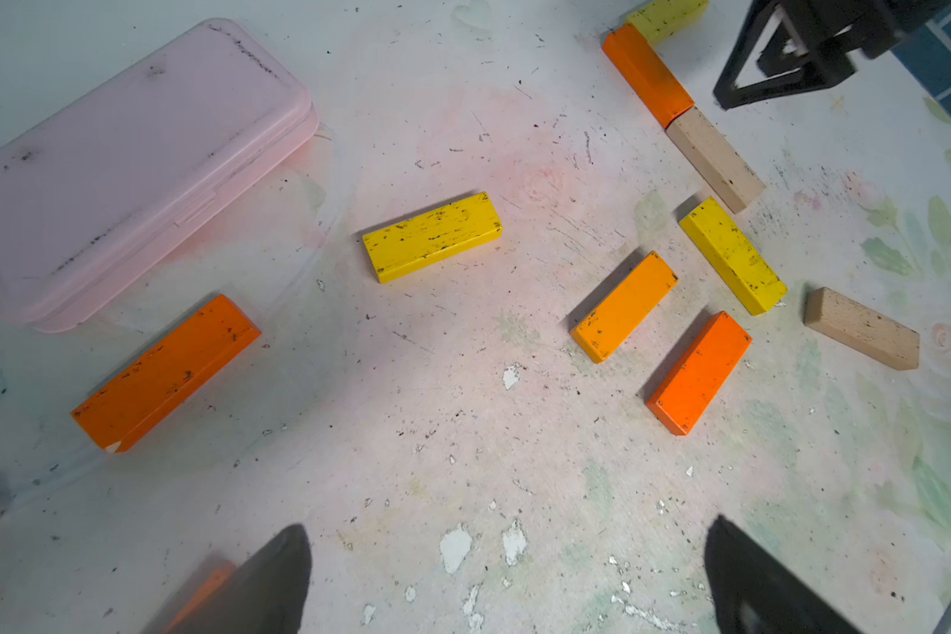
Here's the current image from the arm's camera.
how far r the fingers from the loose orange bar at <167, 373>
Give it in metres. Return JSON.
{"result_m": 0.224}
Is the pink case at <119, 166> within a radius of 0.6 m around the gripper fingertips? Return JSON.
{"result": true}
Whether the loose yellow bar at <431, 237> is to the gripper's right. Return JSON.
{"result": false}
